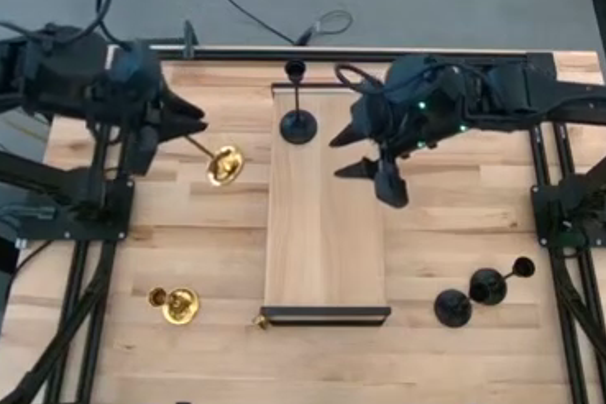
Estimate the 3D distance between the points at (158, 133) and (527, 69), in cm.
43.4
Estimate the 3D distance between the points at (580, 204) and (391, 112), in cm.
44.7
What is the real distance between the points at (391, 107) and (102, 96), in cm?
34.4
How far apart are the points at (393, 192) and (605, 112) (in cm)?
26.2
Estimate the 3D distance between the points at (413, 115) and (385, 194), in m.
0.104
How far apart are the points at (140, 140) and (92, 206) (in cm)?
39.3
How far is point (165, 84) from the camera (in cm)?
67.1
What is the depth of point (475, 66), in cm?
62.0
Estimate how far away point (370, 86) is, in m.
0.711
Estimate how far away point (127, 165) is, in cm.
59.9
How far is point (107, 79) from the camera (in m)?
0.628
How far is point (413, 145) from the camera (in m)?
0.663
